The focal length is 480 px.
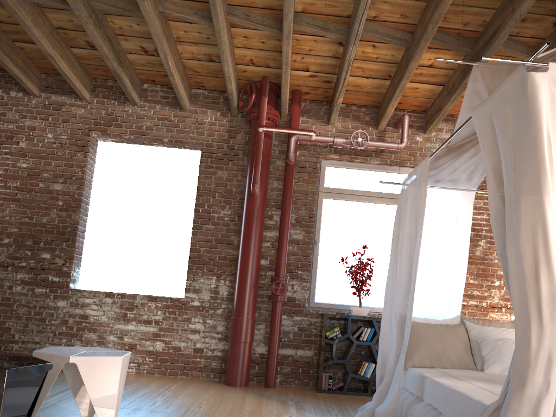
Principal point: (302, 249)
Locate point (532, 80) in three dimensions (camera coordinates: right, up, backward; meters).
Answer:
(1.04, 0.77, -2.16)

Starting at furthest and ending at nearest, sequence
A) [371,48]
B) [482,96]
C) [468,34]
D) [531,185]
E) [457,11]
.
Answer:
[371,48] > [468,34] > [457,11] > [482,96] > [531,185]

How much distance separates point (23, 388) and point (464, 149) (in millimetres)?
3448

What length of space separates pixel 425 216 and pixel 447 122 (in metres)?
2.02

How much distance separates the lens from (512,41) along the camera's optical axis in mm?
4348

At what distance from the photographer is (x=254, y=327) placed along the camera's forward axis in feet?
17.3

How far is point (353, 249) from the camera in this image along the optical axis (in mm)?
5709

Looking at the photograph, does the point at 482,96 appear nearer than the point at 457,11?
Yes

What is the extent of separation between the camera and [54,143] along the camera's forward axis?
18.3 ft

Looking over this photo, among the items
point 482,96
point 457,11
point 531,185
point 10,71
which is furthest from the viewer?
point 10,71

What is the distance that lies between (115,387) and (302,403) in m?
1.97

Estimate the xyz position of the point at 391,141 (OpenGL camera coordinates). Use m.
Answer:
(1.08, 1.31, -5.79)

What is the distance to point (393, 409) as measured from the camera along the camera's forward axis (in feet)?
11.4

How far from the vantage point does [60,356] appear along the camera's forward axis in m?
2.88

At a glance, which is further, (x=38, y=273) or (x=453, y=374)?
(x=38, y=273)

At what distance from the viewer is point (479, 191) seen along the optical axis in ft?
14.5

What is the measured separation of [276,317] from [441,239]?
6.44ft

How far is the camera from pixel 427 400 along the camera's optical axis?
10.7ft

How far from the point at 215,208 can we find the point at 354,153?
1.78 metres

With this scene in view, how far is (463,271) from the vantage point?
4.38 m

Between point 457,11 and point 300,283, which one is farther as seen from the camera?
point 300,283

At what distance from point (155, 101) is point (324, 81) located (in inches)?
80.1

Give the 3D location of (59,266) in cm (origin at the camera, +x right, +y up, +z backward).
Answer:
(-274, -19, -542)
